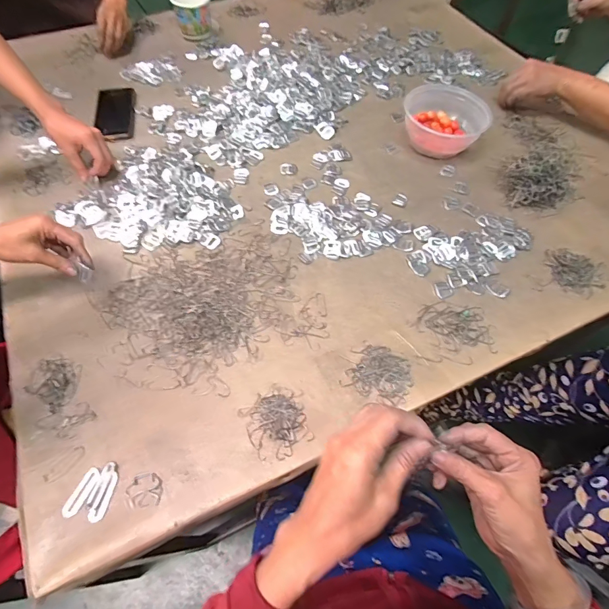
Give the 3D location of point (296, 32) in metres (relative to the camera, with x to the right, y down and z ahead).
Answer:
(-0.022, -0.722, 1.016)

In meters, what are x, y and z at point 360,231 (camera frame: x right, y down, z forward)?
(0.097, -0.127, 0.662)

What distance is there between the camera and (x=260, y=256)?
64.1 cm

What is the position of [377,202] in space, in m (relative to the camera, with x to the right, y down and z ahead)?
(0.134, -0.187, 0.703)

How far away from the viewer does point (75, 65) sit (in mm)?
927

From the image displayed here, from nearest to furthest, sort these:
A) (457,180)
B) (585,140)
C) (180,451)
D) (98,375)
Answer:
(180,451), (98,375), (457,180), (585,140)

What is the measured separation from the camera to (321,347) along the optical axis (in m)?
0.556

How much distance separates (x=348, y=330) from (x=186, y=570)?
0.972 m

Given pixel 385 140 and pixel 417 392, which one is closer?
pixel 417 392

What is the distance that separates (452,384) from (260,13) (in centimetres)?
112.2

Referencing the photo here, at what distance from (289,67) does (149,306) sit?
0.639m

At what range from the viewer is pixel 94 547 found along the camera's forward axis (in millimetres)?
429

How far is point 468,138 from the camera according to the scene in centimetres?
74.2

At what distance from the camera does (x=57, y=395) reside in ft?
1.688

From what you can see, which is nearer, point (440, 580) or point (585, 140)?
point (440, 580)

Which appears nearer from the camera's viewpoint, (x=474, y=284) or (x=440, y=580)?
(x=440, y=580)

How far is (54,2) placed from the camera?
114.7 cm

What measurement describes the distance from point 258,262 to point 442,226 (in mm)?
329

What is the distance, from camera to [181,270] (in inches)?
24.42

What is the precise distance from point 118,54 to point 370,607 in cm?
122.6

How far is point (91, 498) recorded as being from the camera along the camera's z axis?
45.2 cm

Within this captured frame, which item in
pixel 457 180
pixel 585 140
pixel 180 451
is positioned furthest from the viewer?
pixel 585 140

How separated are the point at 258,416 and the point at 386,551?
27.4 cm
